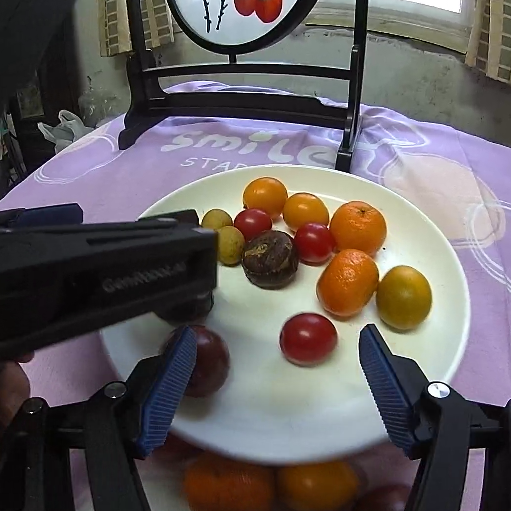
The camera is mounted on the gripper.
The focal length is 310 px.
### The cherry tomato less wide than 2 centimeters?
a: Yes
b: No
b: No

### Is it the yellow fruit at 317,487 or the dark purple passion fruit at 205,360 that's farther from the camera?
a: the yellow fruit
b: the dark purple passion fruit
b: the dark purple passion fruit

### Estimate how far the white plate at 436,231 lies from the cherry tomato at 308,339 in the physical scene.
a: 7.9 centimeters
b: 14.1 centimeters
b: 14.1 centimeters

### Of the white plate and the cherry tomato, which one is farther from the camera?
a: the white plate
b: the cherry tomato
a: the white plate

